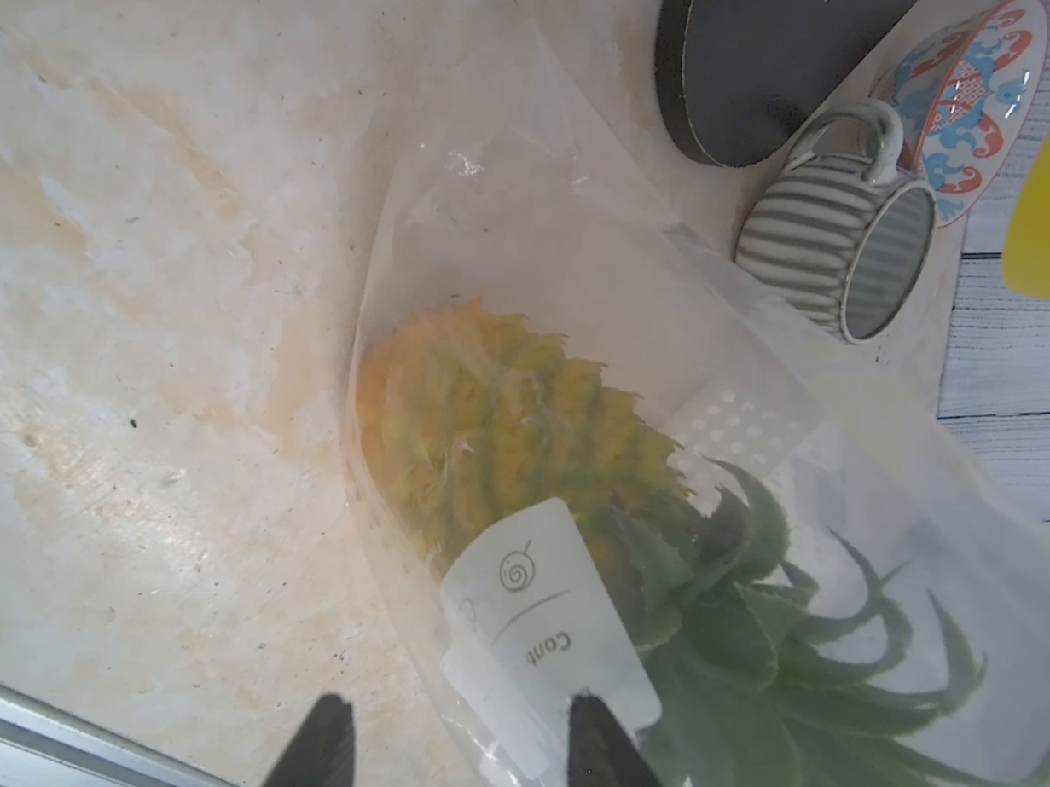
the depth at the cup at (837,226), in meters? Digits only.
0.309

Grasp planning: width of the cup at (837,226), in meters? Digits only.
0.100

